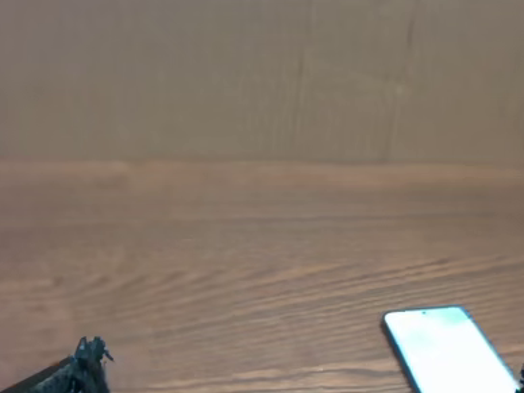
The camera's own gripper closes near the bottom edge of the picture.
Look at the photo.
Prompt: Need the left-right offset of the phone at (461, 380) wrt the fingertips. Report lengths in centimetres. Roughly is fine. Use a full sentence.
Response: To line the gripper up with the phone at (461, 380), it needs to move 10 cm right.

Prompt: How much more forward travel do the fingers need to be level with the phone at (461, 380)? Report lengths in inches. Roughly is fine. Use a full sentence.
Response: Measured along the approach axis, the fingertips are short of the phone at (461, 380) by 6 in.

